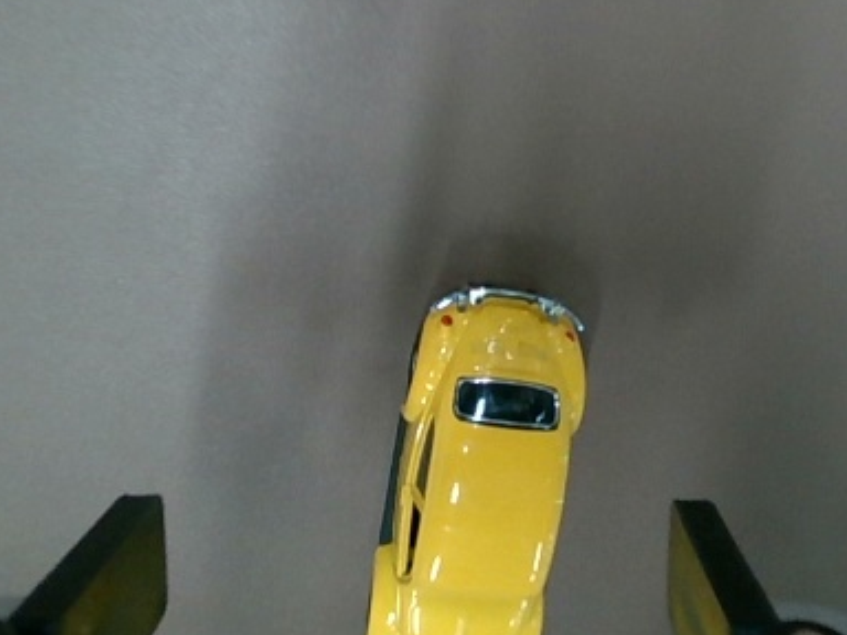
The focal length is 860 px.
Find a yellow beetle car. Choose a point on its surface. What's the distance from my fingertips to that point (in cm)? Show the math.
Where the fingertips would meet: pixel (420, 515), depth ≈ 16.4 cm
Yellow beetle car: pixel (495, 404), depth ≈ 19.8 cm
Forward = object depth - fingertip depth = 19.8 - 16.4 = 3.4 cm
Right of the fingertips ≈ 1.5 cm
Down from the fingertips ≈ -1.3 cm
Distance = √(forward² + right² + down²) = √(3.4² + 1.5² + (-1.3)²) = 3.9 cm
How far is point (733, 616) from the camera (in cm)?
11.4
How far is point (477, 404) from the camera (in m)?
0.198
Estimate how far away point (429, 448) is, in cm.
20.6
